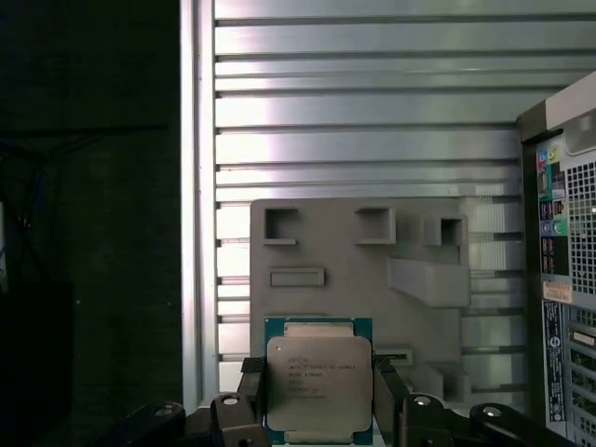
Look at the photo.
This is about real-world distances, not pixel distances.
- Distance of the spot at pixel (50, 183) relative to the spot at pixel (254, 234)?
- 117.4 centimeters
- Along the viewing direction, how far away is the spot at pixel (254, 234)?
- 38.4 centimeters
- Okay, how far behind the spot at pixel (413, 396) does the spot at pixel (304, 26) sit?
- 28.4 centimeters
- How far off is the spot at pixel (459, 180) from whoever took this picture?
- 39.4 centimeters
